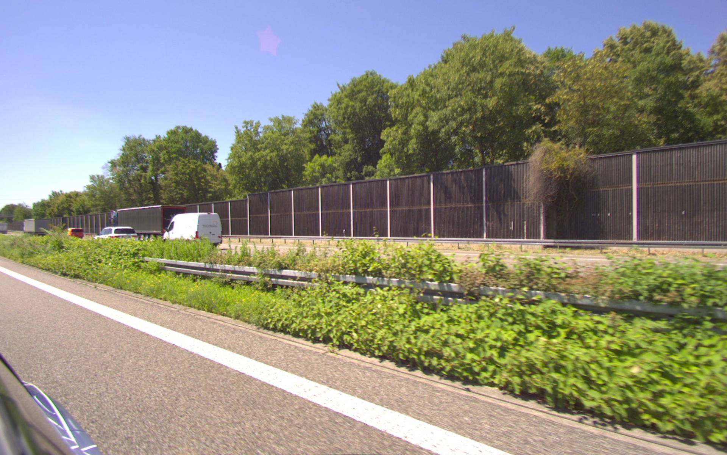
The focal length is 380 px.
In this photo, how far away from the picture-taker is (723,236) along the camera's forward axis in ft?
59.4

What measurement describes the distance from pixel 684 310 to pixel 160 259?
11827mm

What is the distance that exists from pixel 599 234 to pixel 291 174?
29555 mm

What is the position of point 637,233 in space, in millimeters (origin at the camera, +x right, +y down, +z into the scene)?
(15151, 404, 20456)

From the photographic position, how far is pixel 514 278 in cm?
465

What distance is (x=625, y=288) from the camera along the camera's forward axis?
12.7ft

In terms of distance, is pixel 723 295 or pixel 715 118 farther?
pixel 715 118

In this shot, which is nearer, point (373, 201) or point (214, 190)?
point (373, 201)

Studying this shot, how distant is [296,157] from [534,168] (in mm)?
27182

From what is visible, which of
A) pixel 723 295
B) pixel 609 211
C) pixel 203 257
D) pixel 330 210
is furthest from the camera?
pixel 330 210

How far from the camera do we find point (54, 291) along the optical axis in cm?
947

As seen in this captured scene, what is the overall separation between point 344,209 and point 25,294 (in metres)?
25.8

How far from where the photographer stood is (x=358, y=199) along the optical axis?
32.8 meters

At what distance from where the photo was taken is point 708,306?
3518 mm

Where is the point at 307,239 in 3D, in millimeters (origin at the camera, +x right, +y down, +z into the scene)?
(-4490, 1131, 33710)

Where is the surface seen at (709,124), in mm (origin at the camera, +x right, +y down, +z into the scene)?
(24223, -6792, 26032)

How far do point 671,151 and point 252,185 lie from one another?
38.3 meters

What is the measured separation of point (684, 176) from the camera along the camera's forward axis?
1905 centimetres

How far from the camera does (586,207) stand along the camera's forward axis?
2221cm

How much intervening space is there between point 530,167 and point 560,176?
1.83 meters

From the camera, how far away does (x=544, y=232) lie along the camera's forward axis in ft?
73.5

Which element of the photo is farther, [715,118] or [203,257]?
[715,118]

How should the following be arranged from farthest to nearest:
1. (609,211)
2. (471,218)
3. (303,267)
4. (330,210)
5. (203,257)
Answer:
(330,210) → (471,218) → (609,211) → (203,257) → (303,267)
